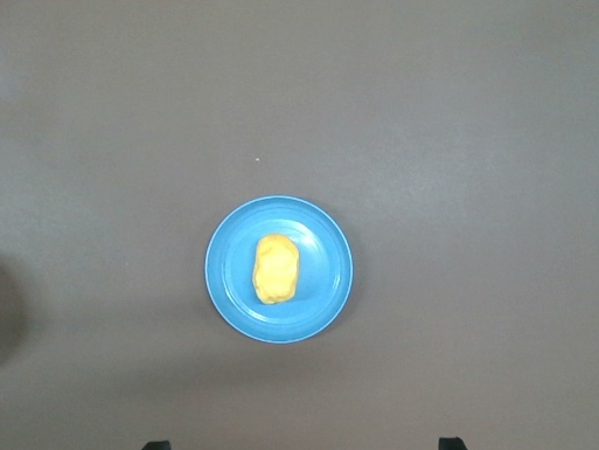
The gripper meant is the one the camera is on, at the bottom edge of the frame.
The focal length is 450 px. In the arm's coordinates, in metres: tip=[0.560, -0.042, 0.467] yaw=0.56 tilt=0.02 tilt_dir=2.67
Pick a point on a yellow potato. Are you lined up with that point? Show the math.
Yellow potato: at (277, 254)
Spot straight below the gripper: (328, 294)
Offset right in the image ~ -0.064 m
Offset up in the image ~ 0.056 m
Image right, in the arm's axes = (cos(yaw), sin(yaw)) = (cos(0.56), sin(0.56)) = (0.847, 0.531)
Image up, in the arm's axes = (-sin(yaw), cos(yaw)) = (-0.531, 0.847)
Move = offset right * image right + offset up * image up = -0.064 * (0.847, 0.531) + 0.056 * (-0.531, 0.847) = (-0.084, 0.013) m
New position = tip + move = (0.560, -0.042) + (-0.084, 0.013) = (0.476, -0.029) m
Length of the move = sqrt((-0.084)**2 + 0.013**2) = 0.085 m
Lined up (within 0.02 m)? 0.085 >= 0.02, so no
